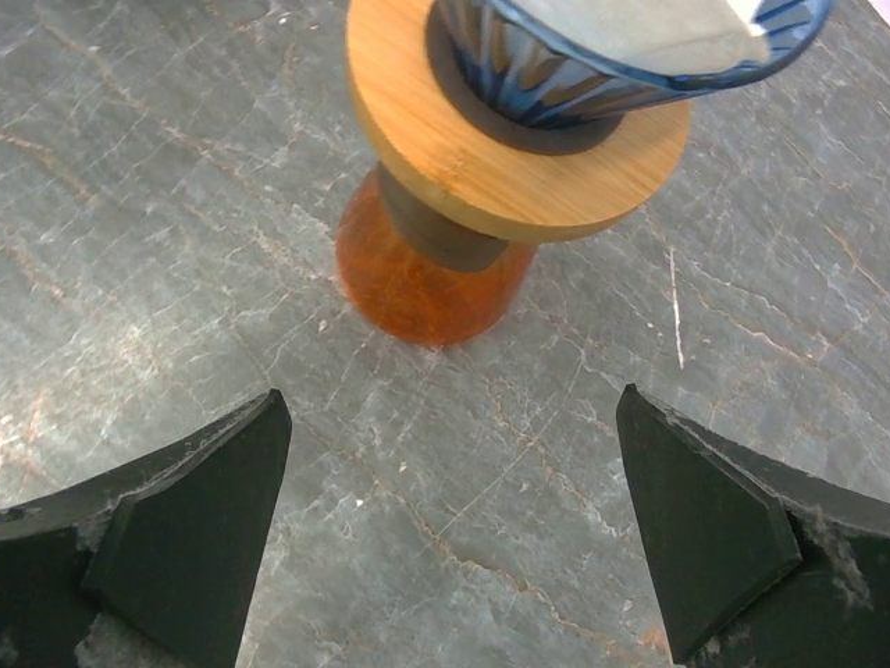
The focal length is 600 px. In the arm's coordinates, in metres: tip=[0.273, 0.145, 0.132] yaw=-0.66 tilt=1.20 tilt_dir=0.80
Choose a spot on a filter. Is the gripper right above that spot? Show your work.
Filter: pixel (637, 28)
Going straight down, the gripper lands at: (376, 453)
Gap right in the image ≈ 0.007 m
Gap up in the image ≈ 0.045 m
Image right, in the arm's axes = (cos(yaw), sin(yaw)) = (cos(-0.66), sin(-0.66)) = (0.790, -0.613)
Image up, in the arm's axes = (-sin(yaw), cos(yaw)) = (0.613, 0.790)
Move = gap right × image right + gap up × image up = 0.007 × (0.790, -0.613) + 0.045 × (0.613, 0.790) = (0.033, 0.031) m
Target = tip + move = (0.273, 0.145) + (0.033, 0.031) = (0.306, 0.176) m
Length of the move = √(0.033² + 0.031²) = 0.045 m
Lined up (within 0.02 m)? 0.045 ≥ 0.02, so no
